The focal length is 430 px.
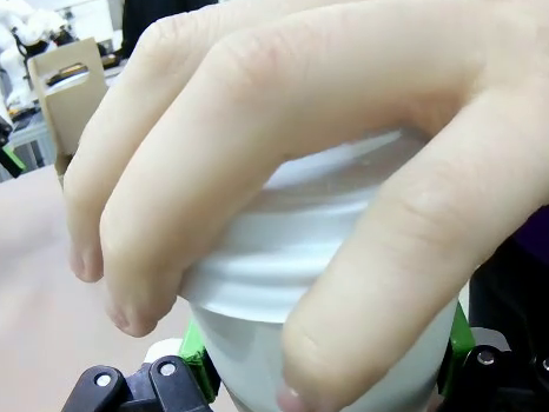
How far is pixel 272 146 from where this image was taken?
7.5 cm

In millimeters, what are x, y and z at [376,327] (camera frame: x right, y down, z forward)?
(16, 20, 66)

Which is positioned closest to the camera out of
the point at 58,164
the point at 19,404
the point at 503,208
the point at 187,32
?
the point at 503,208

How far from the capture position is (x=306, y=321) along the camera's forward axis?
0.232ft

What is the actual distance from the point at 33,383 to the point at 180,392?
0.939ft

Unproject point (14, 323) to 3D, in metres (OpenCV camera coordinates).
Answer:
(-0.261, 0.118, 0.364)

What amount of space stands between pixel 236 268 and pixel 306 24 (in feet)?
0.161

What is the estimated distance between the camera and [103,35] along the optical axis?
219.20 inches

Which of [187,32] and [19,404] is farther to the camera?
[19,404]

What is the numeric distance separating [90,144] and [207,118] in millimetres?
39

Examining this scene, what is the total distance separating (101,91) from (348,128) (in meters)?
0.490

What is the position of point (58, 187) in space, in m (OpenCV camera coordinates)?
(-0.363, -0.028, 0.658)

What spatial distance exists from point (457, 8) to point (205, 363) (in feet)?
0.357

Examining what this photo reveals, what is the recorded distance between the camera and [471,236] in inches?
2.46

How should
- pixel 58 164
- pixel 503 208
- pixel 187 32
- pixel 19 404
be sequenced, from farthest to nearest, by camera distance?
pixel 58 164 > pixel 19 404 > pixel 187 32 > pixel 503 208

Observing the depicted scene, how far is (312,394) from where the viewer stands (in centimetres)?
7.1

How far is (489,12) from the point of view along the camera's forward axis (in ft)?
0.232

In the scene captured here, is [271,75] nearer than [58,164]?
Yes

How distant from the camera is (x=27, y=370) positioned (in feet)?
1.008

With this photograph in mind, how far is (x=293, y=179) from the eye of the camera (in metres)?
0.086

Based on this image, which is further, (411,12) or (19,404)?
(19,404)

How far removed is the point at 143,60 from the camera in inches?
3.54
